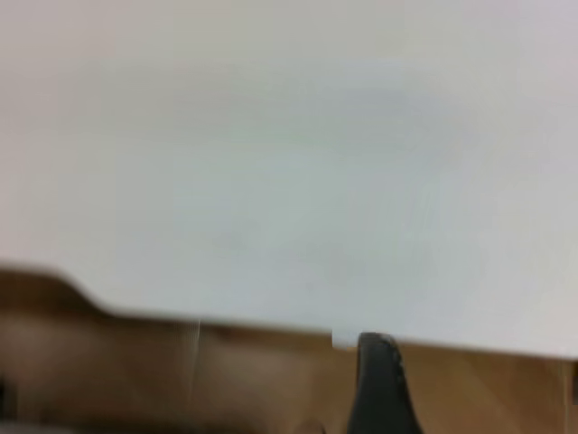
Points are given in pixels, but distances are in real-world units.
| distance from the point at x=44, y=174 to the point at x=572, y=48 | 44.6 centimetres |
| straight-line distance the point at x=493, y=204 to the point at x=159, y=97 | 28.5 centimetres |
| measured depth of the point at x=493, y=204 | 44.4 centimetres |
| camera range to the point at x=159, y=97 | 45.3 centimetres |
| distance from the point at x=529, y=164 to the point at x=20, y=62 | 42.4 centimetres |
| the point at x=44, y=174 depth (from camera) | 44.1 centimetres |
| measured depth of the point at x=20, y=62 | 45.5 centimetres |
